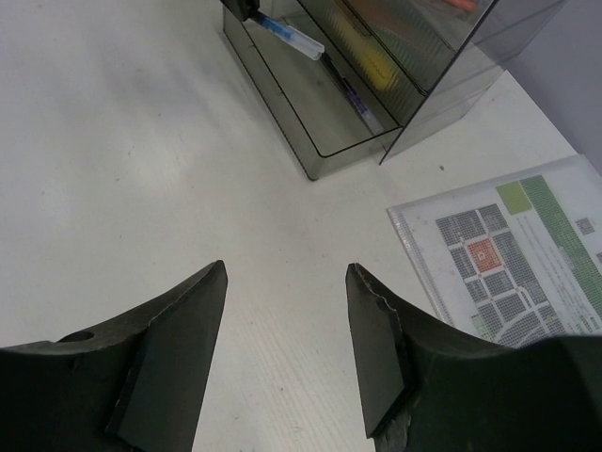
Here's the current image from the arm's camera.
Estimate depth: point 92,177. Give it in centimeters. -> I'd estimate 35.9 cm.
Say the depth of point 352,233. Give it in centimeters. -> The camera is 39.1 cm from point 352,233.
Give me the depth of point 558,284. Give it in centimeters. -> 41.5 cm.
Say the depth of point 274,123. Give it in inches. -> It's 16.8 in away.
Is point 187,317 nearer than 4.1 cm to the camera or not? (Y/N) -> N
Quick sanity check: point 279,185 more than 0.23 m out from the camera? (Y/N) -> Y
